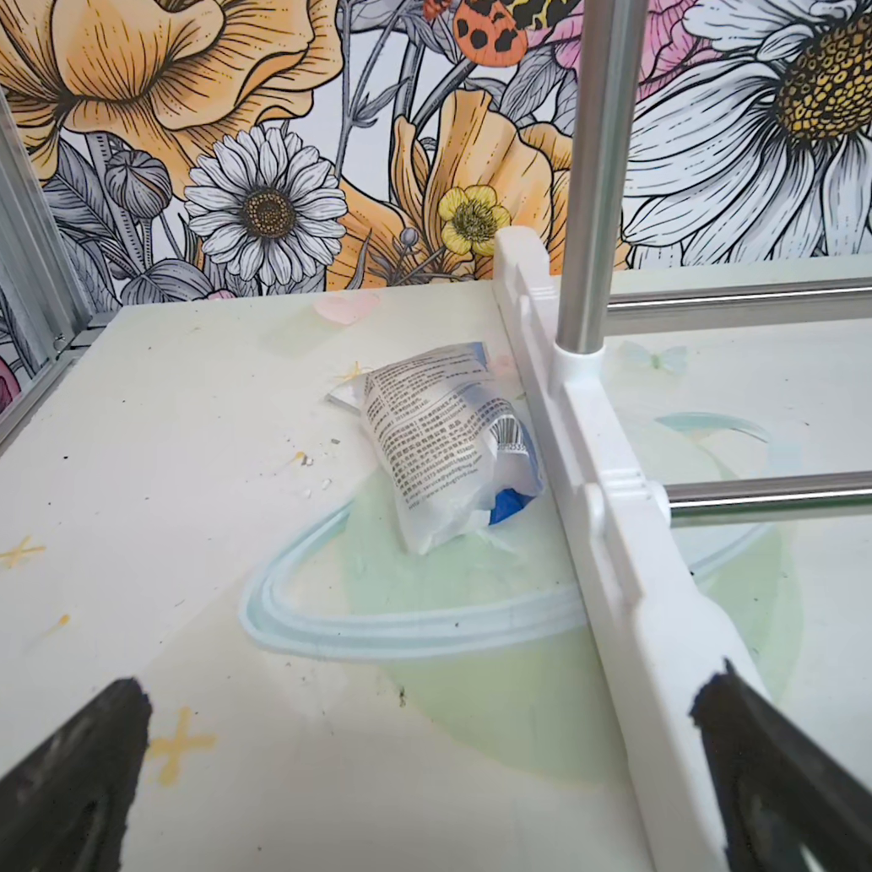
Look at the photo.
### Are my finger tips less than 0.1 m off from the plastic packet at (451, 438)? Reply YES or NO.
NO

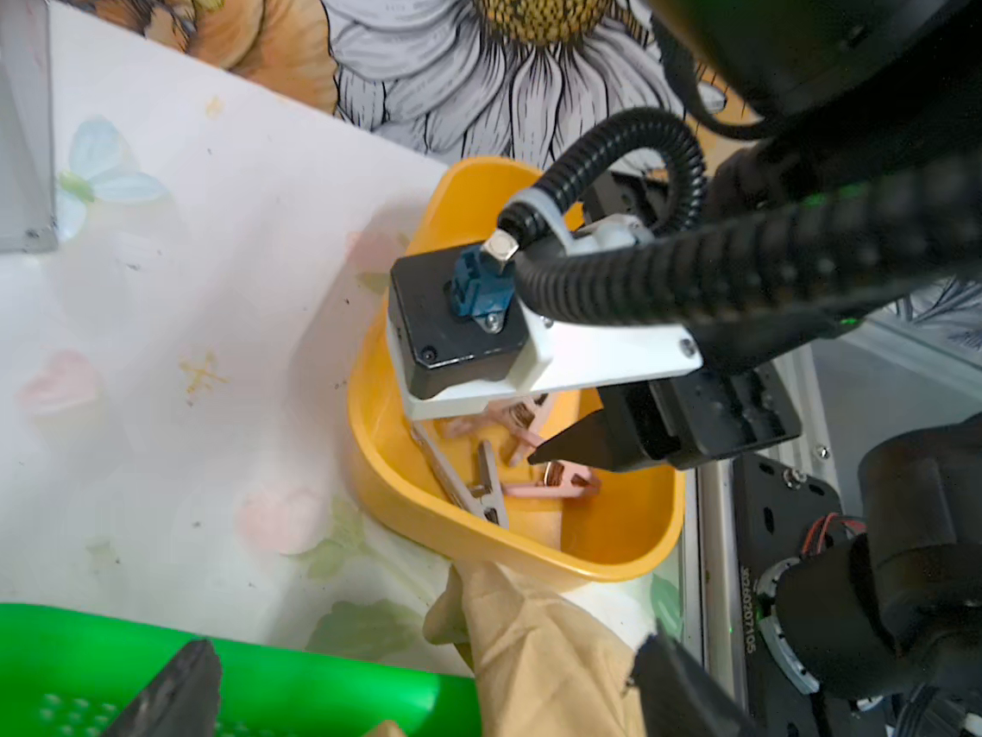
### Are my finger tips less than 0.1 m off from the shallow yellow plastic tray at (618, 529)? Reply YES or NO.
NO

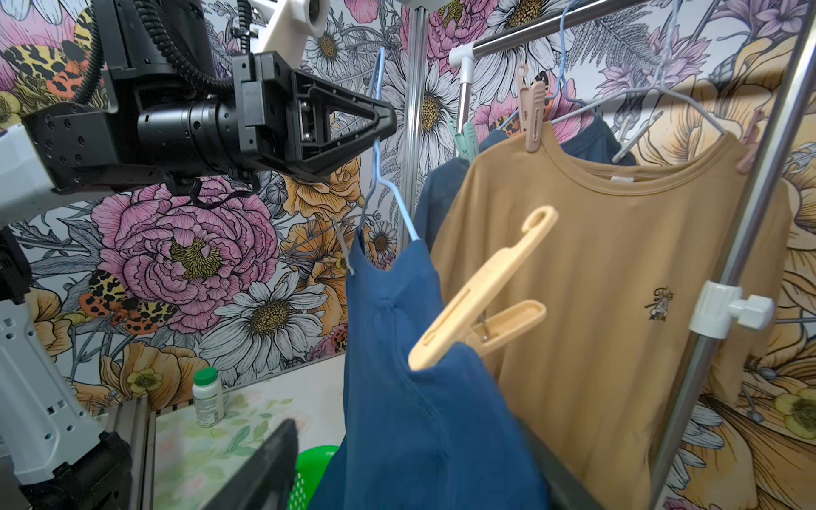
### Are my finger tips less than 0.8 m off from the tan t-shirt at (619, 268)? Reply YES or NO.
YES

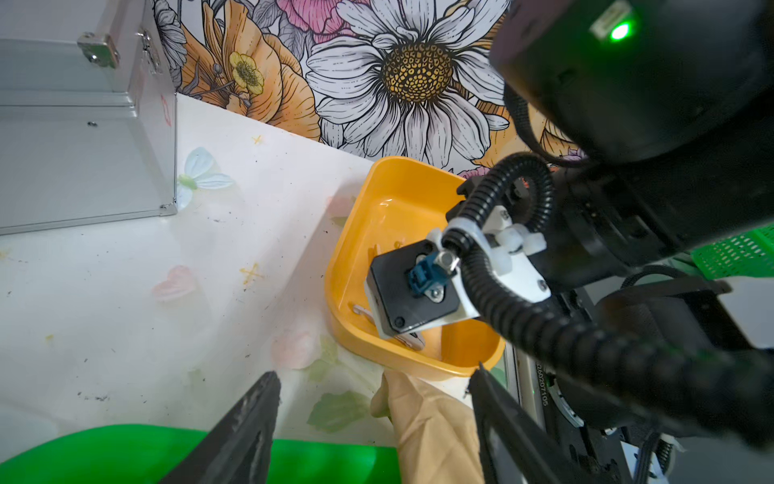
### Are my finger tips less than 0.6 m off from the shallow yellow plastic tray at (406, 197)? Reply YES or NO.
YES

